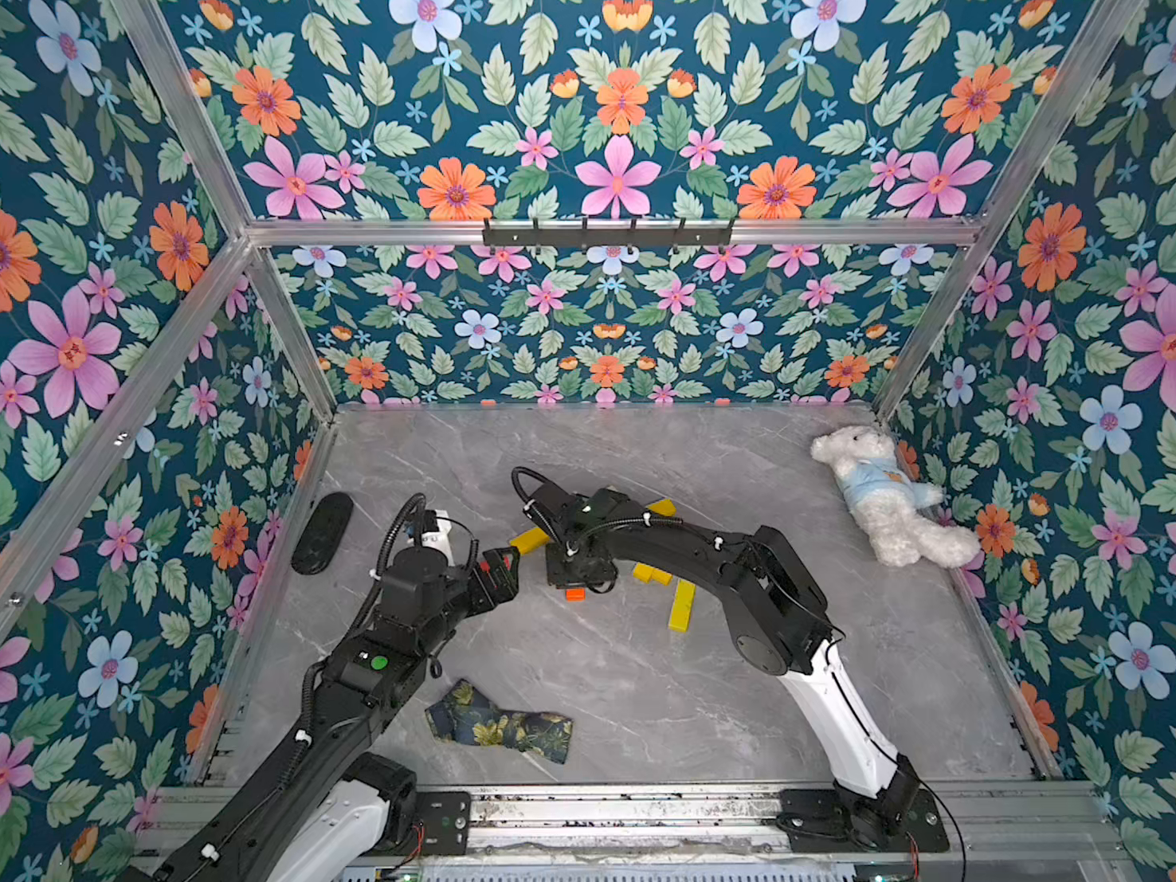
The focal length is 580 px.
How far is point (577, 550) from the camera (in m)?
0.726
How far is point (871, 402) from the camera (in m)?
1.262
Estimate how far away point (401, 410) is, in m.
1.256
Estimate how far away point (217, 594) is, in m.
0.919
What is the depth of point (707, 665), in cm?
88.7
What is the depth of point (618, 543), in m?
0.683
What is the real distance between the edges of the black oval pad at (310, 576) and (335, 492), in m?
0.167
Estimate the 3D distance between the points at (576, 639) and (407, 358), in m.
0.644
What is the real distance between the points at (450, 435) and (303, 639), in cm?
46.0
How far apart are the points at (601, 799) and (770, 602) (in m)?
0.406
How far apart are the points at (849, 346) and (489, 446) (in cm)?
74.0
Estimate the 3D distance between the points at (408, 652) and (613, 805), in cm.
37.6
